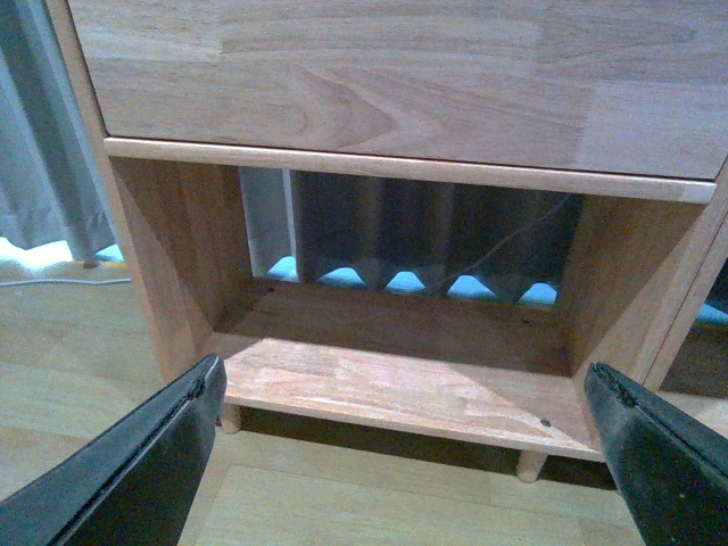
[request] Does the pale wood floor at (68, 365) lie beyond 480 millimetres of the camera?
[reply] yes
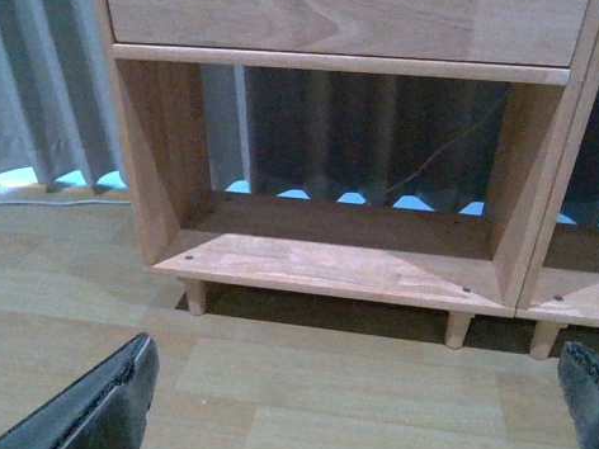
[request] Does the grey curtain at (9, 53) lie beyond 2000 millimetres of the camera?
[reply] no
